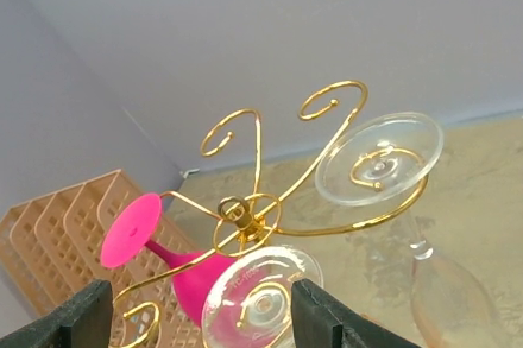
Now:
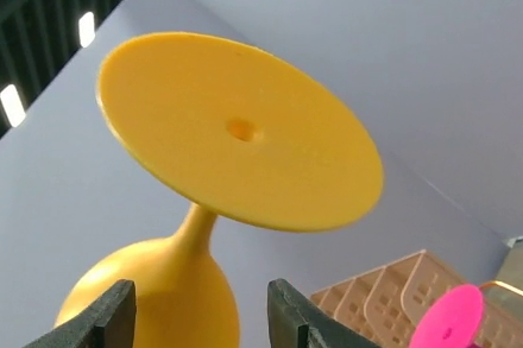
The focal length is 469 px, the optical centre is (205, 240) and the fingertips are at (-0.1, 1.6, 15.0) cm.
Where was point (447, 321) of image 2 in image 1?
[134, 222]
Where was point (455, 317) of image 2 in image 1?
[140, 219]
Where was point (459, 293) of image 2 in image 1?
[144, 200]
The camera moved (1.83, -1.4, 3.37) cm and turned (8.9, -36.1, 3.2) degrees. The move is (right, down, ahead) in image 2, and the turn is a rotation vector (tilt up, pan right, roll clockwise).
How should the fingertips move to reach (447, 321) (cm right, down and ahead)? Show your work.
Same point in image 1: (134, 222)
Lens distortion: small
Corrected for the turn = (134, 222) rotated by (-8.9, 36.1, -3.2) degrees = (451, 295)
Parallax in y = 295 − 321 = -26 px
Pixels from centre = 295 − 240 = 55 px
Depth = (focal length × move down − pixels from centre × move ahead) ÷ parallax = (469 × (-1.4) − 55 × 3.37) ÷ (-26) = (-656.6 − 185.35) ÷ (-26) = -841.95 ÷ (-26) = 32.4 cm
Right of the camera ≈ 16.9 cm
Down from the camera ≈ 5.7 cm
Offset = (right, down, depth) − fingertips = (16.9, 5.7, 32.4) − (-0.1, 1.6, 15.0) = (17.0, 4.1, 17.4) cm
Between the fingers? no
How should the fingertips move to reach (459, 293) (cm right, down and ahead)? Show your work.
Same point in image 1: (144, 200)
Lens distortion: small
Corrected for the turn = (144, 200) rotated by (-8.9, 36.1, -3.2) degrees = (462, 270)
Parallax in y = 270 − 293 = -23 px
Pixels from centre = 270 − 240 = 30 px
Depth = (focal length × move down − pixels from centre × move ahead) ÷ parallax = (469 × (-1.4) − 30 × 3.37) ÷ (-23) = (-656.6 − 101.1) ÷ (-23) = -757.7 ÷ (-23) = 32.9 cm
Right of the camera ≈ 18.0 cm
Down from the camera ≈ 3.8 cm
Offset = (right, down, depth) − fingertips = (18.0, 3.8, 32.9) − (-0.1, 1.6, 15.0) = (18.1, 2.2, 17.9) cm
Between the fingers? no
